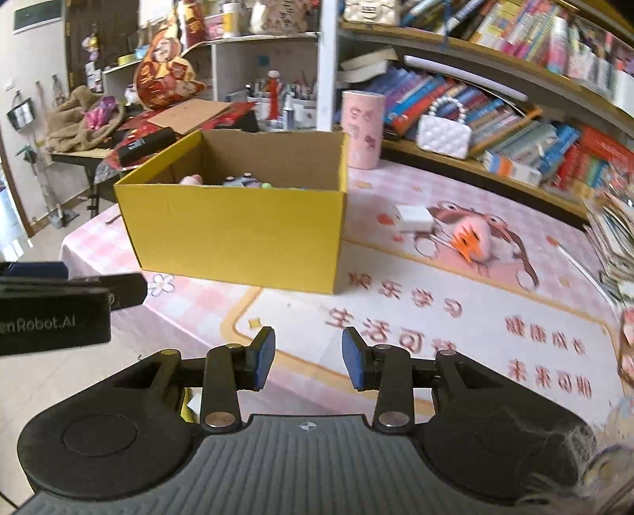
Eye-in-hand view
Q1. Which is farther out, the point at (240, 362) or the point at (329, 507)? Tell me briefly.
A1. the point at (240, 362)

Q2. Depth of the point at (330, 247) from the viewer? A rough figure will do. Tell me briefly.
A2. About 11 inches.

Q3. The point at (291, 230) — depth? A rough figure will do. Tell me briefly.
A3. I'd say 11 inches.

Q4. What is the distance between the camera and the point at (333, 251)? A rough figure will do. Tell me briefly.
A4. I'd say 11 inches.

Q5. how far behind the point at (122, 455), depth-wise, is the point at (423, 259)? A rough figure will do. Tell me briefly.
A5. That's about 13 inches.

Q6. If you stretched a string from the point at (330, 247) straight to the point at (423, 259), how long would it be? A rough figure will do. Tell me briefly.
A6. About 6 inches apart.

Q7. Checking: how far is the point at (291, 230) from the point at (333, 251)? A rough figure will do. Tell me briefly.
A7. Roughly 2 inches in a straight line.

